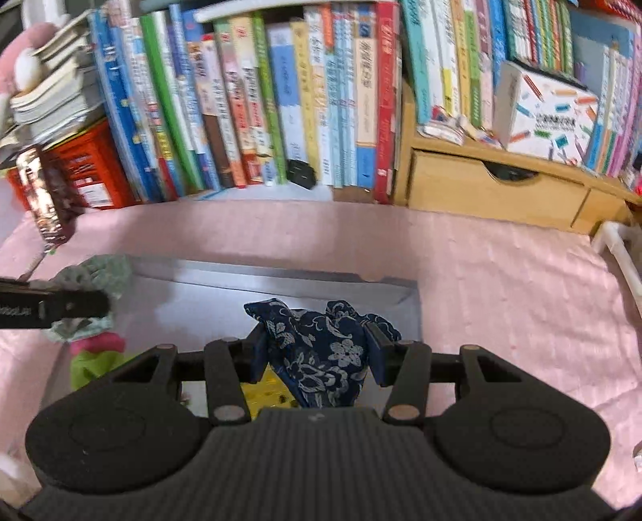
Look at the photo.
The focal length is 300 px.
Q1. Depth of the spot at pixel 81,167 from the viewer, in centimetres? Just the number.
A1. 32

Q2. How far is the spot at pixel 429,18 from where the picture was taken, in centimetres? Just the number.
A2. 22

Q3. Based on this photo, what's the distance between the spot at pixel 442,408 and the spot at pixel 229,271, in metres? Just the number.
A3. 0.20

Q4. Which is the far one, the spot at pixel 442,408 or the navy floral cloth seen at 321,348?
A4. spot at pixel 442,408

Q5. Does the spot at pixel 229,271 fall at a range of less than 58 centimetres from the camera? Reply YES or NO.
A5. YES

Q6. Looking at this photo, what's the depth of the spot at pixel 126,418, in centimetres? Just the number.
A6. 5

